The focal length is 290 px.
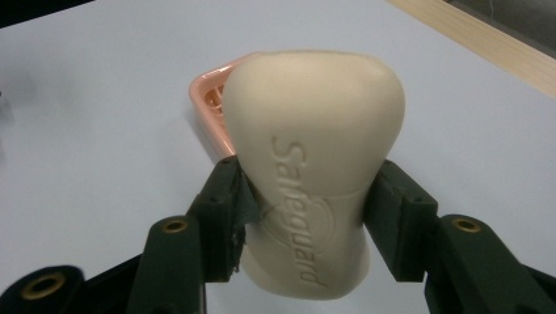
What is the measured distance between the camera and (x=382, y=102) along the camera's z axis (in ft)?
0.23

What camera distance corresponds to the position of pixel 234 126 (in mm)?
81

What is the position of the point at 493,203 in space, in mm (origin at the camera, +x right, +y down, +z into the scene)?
(159, 35, 208)

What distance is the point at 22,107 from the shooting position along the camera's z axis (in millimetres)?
270

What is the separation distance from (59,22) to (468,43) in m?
0.47

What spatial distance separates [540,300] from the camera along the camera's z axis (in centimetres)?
4.8

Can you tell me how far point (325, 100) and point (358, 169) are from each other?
0.073 feet

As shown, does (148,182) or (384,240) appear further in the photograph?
(148,182)

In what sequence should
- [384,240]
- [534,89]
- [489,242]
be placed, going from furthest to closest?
[534,89] → [384,240] → [489,242]

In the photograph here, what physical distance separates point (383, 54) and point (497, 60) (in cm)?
11.4

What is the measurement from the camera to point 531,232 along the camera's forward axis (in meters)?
0.20

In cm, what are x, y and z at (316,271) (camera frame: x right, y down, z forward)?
(1.2, 3.7, 9.1)

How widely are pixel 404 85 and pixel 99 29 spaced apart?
345 mm

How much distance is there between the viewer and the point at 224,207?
0.07 metres

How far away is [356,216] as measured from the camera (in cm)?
8.8

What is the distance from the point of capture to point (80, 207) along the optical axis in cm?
21.6

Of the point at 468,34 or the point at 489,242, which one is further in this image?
the point at 468,34

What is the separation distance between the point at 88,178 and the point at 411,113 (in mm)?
279

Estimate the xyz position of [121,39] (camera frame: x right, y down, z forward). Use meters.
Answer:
(-0.177, -0.133, 0.320)

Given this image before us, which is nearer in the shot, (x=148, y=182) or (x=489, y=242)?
(x=489, y=242)

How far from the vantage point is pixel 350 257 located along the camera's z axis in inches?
3.61

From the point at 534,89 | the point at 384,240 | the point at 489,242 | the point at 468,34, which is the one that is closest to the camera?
the point at 489,242

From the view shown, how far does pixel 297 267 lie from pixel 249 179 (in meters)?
0.03
